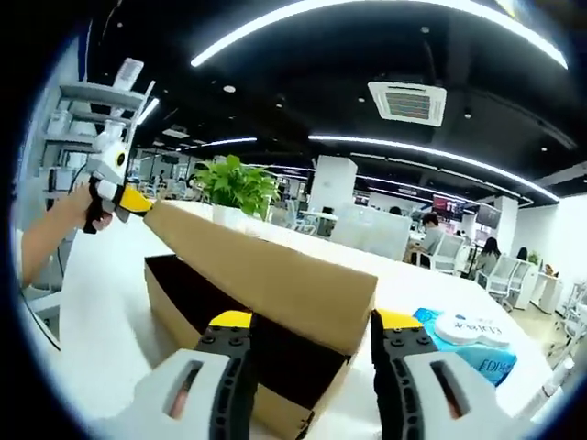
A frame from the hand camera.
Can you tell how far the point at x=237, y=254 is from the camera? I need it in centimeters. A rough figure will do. 12 centimeters
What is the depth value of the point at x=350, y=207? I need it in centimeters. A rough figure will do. 119 centimeters
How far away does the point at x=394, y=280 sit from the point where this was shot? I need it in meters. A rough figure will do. 0.62 meters
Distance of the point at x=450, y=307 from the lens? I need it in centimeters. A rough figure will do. 43 centimeters
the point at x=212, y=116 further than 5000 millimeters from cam No
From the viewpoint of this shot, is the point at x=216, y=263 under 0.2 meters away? Yes
